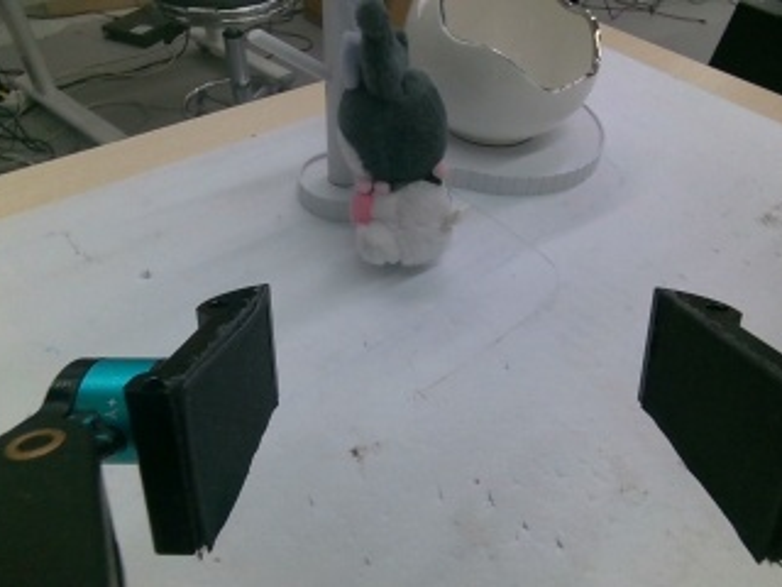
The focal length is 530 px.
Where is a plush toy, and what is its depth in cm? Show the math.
Position in the image: (392, 106)
Edges: (342, 139), (446, 125)
Span in pixels = sqrt((446 - 342)^2 + (139 - 125)^2) = 105 px
Actual span ≈ 5.2 cm
Distance from the camera = focal length * actual span / span in pixels = 530 * 5.2 / 105 = 26.2 cm
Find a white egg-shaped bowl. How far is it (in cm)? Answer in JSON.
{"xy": [509, 72], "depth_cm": 31.7}
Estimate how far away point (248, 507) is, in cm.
20.6
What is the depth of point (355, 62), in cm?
24.8
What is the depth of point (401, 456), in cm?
22.6
